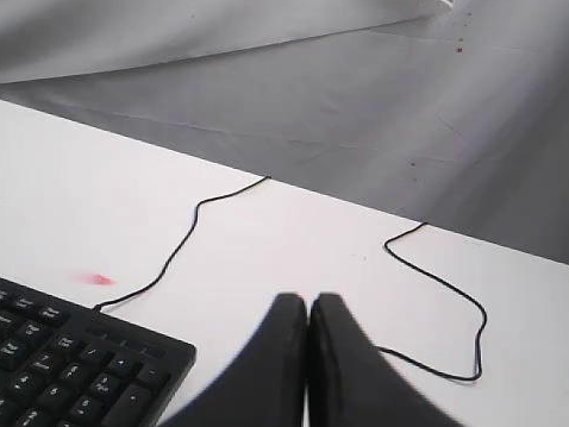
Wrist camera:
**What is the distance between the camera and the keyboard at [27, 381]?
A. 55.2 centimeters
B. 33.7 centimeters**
B. 33.7 centimeters

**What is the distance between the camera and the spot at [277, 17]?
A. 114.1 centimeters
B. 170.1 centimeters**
A. 114.1 centimeters

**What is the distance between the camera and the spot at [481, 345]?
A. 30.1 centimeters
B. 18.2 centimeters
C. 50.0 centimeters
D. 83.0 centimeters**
C. 50.0 centimeters

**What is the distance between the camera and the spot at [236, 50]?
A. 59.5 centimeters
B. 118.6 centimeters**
B. 118.6 centimeters

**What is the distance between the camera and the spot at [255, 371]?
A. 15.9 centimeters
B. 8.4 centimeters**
B. 8.4 centimeters

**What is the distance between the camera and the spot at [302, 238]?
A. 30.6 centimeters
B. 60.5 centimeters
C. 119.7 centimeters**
B. 60.5 centimeters

